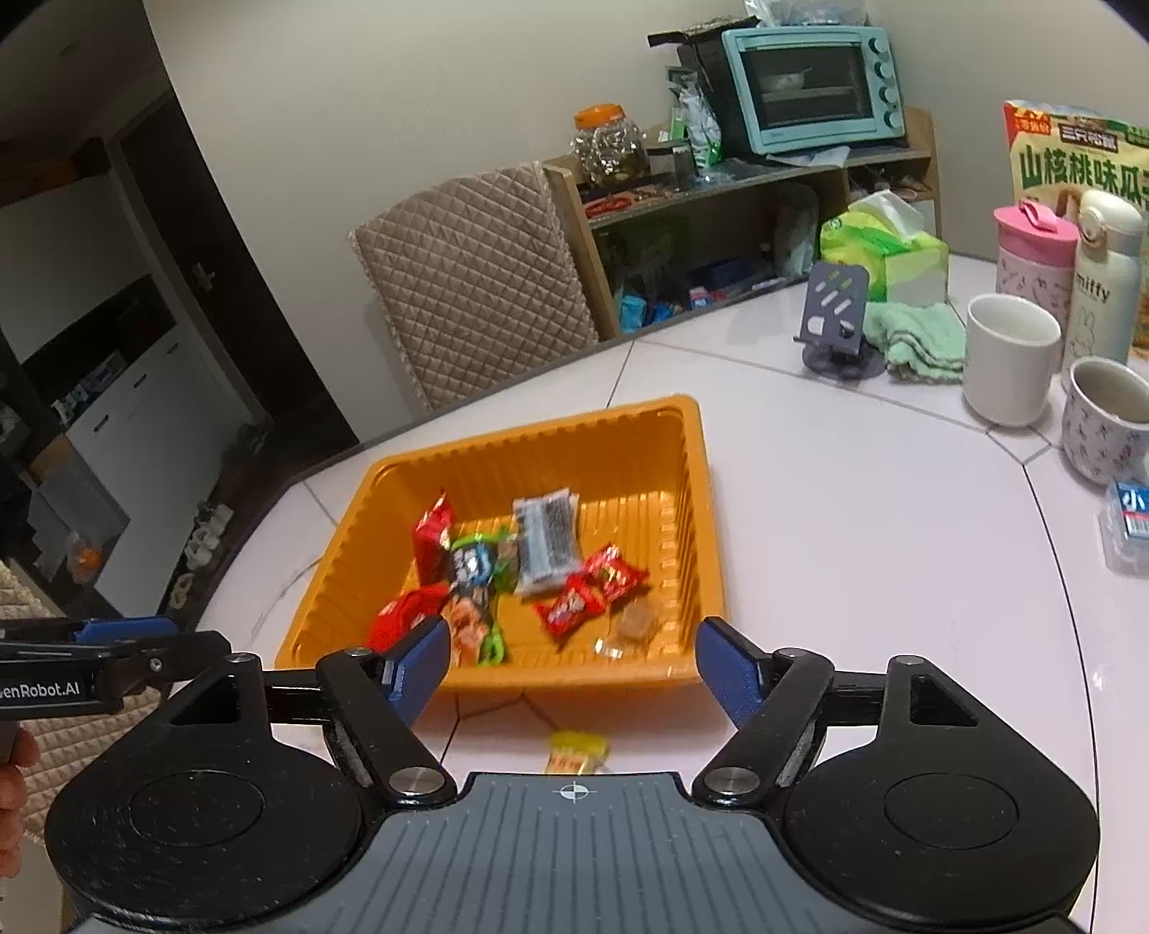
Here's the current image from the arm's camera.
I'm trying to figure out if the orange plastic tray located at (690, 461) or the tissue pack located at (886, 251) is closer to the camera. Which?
The orange plastic tray
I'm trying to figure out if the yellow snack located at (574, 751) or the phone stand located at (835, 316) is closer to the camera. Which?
The yellow snack
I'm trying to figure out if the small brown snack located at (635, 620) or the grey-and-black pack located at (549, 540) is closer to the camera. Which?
The small brown snack
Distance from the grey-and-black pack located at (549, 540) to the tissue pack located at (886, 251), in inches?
17 inches
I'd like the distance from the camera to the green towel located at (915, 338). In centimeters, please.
39 centimeters
